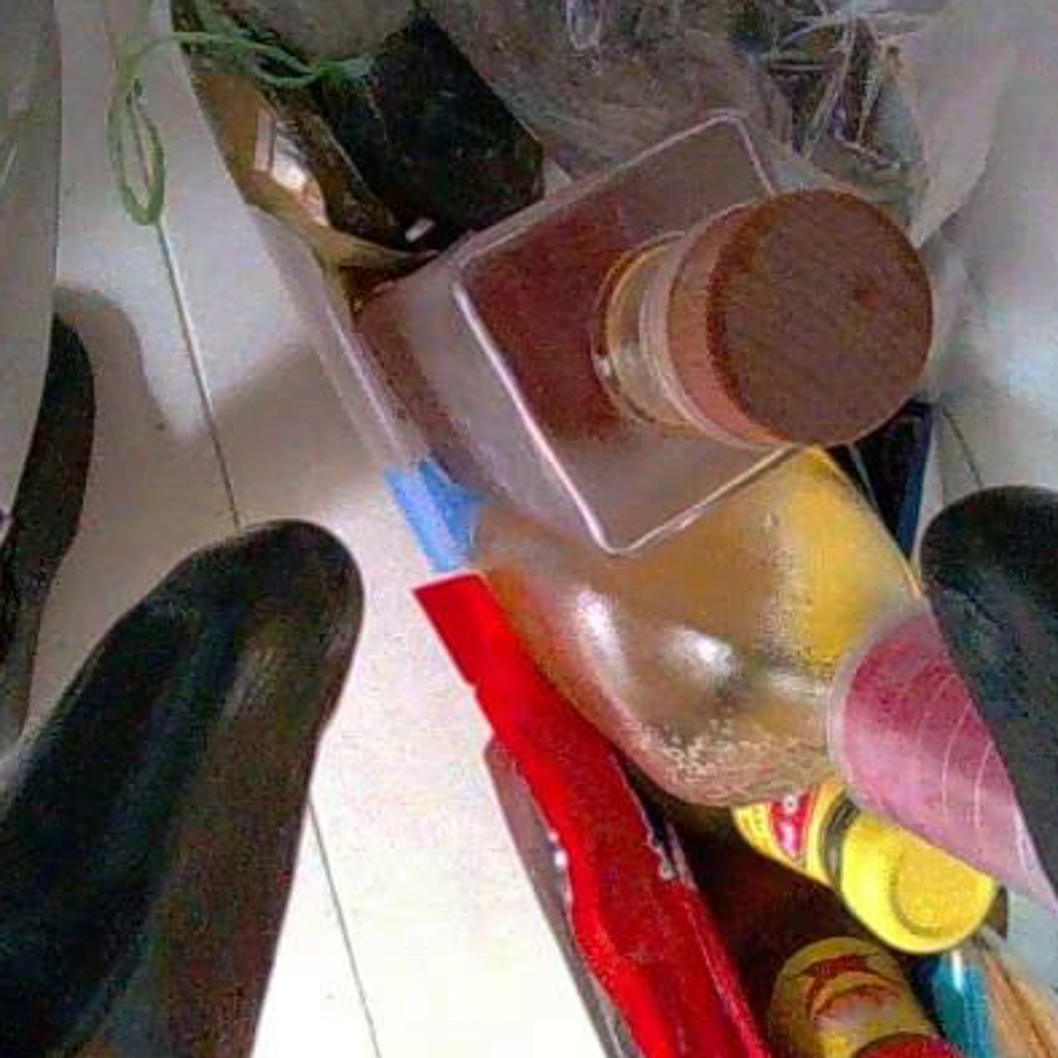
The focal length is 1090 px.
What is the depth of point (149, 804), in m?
0.064
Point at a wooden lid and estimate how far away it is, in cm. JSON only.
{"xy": [798, 294], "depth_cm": 11.8}
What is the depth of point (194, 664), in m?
0.072
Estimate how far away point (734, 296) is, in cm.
11.6
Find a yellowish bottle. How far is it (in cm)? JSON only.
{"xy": [699, 648], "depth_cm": 19.6}
